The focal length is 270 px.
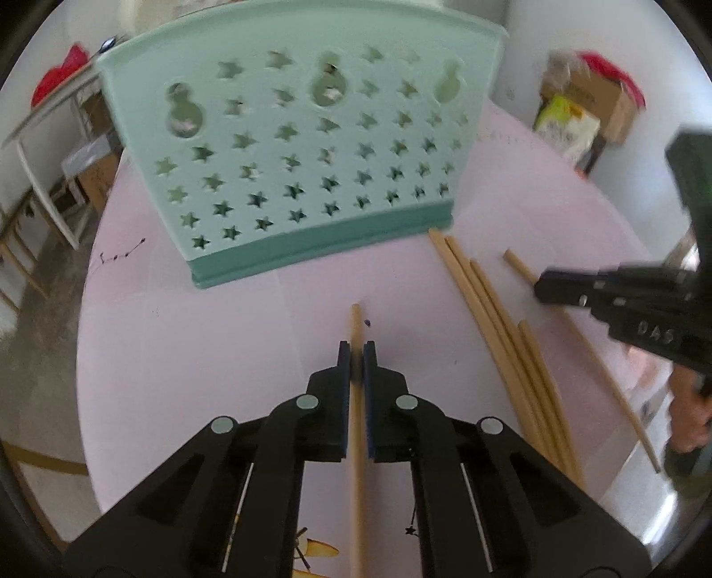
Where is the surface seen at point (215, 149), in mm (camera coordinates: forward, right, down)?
(98, -62, -59)

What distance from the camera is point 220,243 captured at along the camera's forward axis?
0.140 m

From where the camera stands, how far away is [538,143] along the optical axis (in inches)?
13.25

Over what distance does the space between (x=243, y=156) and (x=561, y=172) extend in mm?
399

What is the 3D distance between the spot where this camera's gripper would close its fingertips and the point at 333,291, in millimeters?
42

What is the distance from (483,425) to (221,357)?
126 millimetres

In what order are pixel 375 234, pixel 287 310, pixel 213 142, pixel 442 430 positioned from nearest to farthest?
pixel 442 430 → pixel 213 142 → pixel 287 310 → pixel 375 234

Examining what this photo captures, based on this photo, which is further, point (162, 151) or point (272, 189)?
point (272, 189)

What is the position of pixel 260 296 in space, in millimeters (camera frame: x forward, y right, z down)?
(151, -56, 8)

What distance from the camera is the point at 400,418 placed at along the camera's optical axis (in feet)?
0.247

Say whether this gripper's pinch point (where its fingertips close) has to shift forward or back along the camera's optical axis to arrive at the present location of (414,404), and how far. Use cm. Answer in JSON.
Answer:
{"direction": "back", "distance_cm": 5.3}

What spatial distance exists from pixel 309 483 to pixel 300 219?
13.7cm

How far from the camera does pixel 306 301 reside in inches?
5.95

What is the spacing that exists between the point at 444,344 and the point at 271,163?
0.419ft

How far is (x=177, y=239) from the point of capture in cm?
12.6

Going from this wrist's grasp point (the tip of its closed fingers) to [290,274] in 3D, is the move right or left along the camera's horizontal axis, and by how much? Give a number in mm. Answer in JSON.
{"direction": "left", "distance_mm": 40}

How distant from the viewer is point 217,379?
0.399 ft

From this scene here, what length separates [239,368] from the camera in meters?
0.126

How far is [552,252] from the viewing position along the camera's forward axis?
0.188 m

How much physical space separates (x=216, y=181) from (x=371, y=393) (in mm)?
114

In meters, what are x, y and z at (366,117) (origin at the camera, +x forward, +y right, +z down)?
(0.111, 0.004, -0.078)

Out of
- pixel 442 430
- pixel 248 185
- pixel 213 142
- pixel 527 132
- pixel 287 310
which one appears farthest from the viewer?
pixel 527 132

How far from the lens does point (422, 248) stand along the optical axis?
0.588ft

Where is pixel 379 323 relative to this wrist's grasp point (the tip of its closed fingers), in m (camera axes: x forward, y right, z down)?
(0.015, 0.012, -0.013)

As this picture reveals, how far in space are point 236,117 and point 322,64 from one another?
4.2cm

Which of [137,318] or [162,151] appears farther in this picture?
[137,318]

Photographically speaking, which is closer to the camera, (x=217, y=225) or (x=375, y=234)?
(x=217, y=225)
